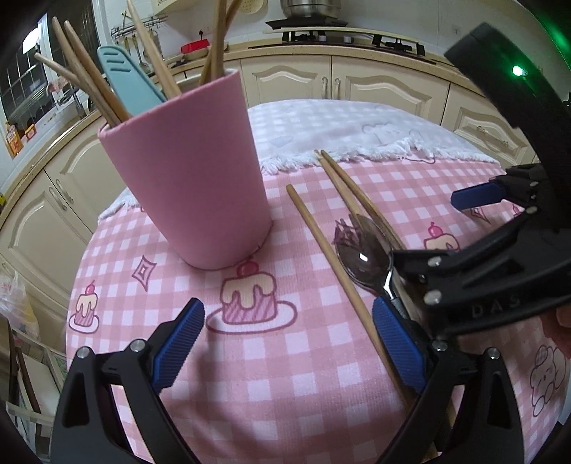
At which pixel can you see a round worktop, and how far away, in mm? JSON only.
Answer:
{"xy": [321, 375], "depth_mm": 99}

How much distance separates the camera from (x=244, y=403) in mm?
91

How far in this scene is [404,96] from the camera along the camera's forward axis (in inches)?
21.03

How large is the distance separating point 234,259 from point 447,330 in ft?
0.426

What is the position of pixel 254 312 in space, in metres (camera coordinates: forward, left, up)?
(0.124, 0.020, -0.044)

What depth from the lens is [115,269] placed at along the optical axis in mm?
149

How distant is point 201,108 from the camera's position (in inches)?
2.74

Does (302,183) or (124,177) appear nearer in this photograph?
(124,177)

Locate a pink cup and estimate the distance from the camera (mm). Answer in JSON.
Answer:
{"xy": [186, 178], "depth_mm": 87}

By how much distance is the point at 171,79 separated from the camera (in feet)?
0.320

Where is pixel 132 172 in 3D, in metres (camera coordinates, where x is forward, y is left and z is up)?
(0.078, 0.070, 0.030)

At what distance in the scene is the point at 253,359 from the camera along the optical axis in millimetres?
107

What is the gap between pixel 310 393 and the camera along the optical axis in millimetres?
93

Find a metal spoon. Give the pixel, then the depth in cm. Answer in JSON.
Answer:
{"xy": [360, 261], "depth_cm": 13.4}

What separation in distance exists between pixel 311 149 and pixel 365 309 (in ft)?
0.553

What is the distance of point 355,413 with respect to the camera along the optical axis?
83 millimetres

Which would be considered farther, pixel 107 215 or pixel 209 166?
pixel 107 215

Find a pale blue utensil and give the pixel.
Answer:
[129, 82]

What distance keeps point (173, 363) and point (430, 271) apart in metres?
0.121

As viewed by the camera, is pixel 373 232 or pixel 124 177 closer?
pixel 124 177

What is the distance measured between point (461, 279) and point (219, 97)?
12.5cm
